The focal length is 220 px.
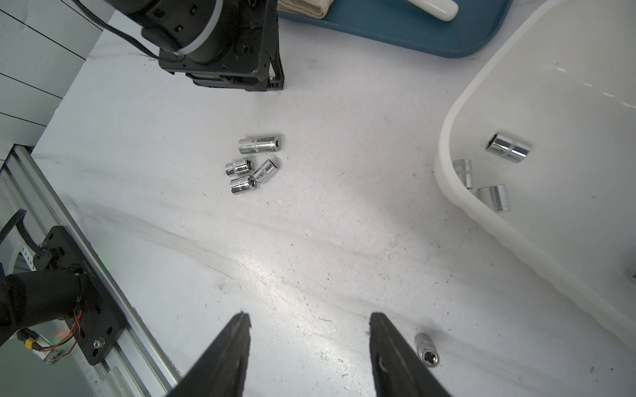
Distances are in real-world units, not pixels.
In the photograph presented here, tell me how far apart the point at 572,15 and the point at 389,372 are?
24.8 centimetres

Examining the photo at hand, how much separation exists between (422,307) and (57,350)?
46.6cm

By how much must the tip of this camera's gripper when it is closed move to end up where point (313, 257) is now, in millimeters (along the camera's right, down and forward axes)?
(3, 7, 141)

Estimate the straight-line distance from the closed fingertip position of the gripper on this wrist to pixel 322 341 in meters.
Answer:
0.154

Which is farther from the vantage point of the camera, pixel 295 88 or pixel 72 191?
pixel 72 191

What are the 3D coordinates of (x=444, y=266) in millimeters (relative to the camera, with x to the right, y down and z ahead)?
(122, 57, 202)

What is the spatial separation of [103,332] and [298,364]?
0.264 meters

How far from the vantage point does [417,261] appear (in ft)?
0.684

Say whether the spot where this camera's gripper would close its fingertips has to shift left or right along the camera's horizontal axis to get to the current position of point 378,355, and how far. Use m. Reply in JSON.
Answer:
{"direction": "right", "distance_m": 0.027}

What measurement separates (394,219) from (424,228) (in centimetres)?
2.8

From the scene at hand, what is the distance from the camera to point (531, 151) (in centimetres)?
19.2

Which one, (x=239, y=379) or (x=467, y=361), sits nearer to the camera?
(x=239, y=379)

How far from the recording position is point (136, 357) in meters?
0.283

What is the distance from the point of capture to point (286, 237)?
0.247m

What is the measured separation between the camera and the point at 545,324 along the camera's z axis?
0.585 feet

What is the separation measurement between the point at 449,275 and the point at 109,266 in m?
0.425

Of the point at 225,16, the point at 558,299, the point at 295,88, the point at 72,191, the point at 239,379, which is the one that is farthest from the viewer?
the point at 72,191

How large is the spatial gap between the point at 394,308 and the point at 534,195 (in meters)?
0.150

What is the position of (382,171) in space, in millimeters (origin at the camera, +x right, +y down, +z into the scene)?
(73, -26, 227)

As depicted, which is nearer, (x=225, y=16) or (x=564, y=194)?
(x=225, y=16)

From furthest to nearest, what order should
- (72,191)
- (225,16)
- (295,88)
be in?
(72,191) → (295,88) → (225,16)

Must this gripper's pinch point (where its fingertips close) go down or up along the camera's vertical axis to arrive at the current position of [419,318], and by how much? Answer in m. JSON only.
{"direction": "down", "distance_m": 0.052}

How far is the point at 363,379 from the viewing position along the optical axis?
20.9 centimetres

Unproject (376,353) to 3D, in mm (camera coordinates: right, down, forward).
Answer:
(27, 59, 90)

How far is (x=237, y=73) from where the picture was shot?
6.30 inches

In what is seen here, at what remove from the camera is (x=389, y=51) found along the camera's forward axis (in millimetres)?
240

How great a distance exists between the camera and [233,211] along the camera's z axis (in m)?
0.269
